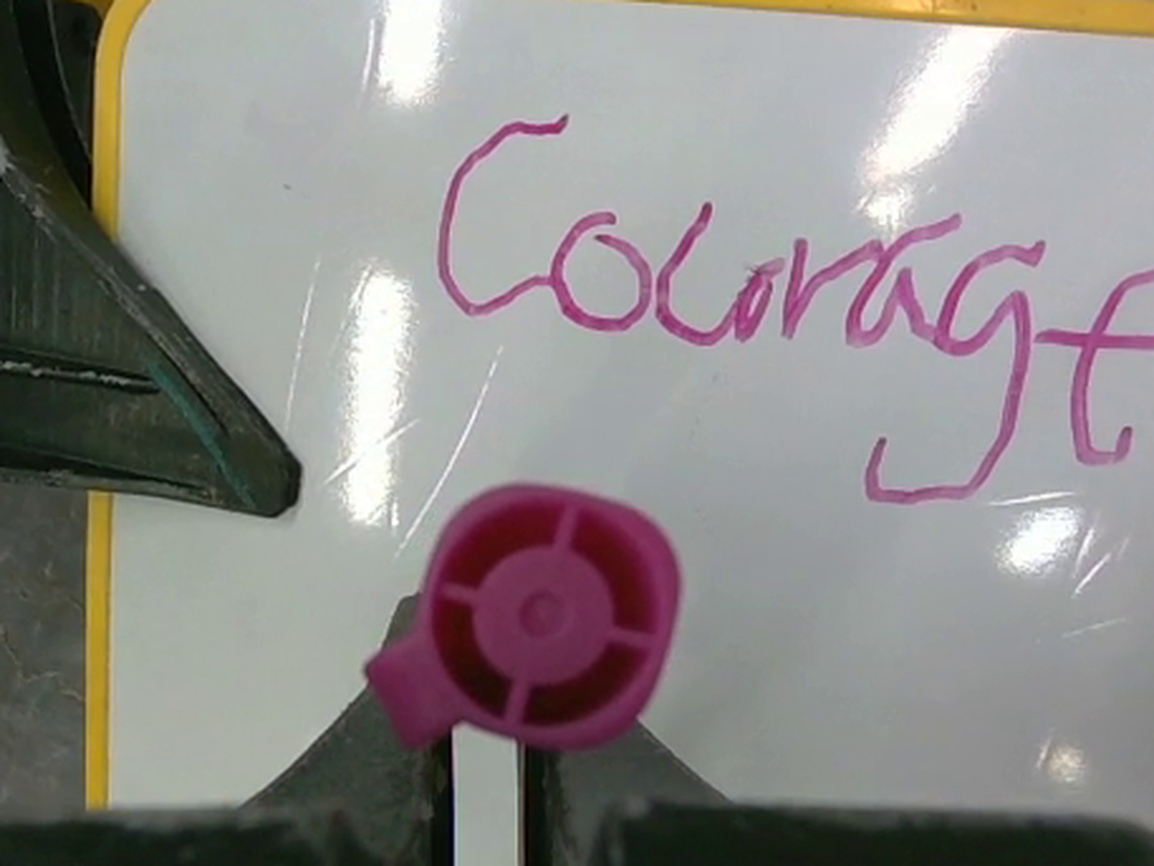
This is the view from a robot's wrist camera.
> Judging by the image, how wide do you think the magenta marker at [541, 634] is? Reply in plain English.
Side to side, the width of the magenta marker at [541, 634] is about 17 millimeters.
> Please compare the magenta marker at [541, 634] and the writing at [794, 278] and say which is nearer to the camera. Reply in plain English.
Comparing the magenta marker at [541, 634] with the writing at [794, 278], the nearer to the camera is the magenta marker.
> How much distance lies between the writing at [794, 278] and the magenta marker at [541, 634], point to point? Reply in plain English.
The segment joining the writing at [794, 278] and the magenta marker at [541, 634] has a length of 130 millimeters.
